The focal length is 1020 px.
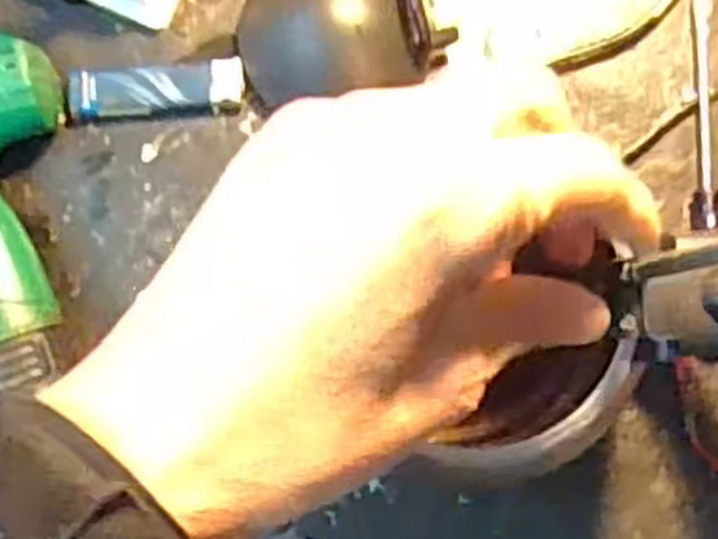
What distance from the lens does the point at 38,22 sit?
508mm

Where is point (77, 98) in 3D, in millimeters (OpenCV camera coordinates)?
(-133, -81, 497)

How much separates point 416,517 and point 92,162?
23.4cm

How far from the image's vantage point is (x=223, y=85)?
19.44 inches

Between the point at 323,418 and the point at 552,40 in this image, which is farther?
the point at 552,40

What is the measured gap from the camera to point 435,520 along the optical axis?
0.496 m

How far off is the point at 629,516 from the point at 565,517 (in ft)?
0.103

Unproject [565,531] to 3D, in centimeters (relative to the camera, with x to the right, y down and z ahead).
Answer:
(10.1, 12.8, 49.1)

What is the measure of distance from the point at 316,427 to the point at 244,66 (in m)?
0.314

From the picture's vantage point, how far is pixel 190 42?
50.8cm

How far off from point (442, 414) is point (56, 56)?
0.350m

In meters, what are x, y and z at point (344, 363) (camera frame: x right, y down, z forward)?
(-0.003, 0.019, 0.208)

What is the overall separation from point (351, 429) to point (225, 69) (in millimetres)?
315

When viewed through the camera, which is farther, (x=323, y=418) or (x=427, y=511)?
(x=427, y=511)

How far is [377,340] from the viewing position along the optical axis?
209 millimetres

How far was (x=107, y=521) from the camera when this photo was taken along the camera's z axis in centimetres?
18.5

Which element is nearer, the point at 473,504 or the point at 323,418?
the point at 323,418

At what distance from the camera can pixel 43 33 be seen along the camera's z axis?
1.669ft

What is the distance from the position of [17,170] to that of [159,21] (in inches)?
3.93

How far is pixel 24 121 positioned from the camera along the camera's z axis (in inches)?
18.57

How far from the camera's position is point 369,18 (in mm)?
469
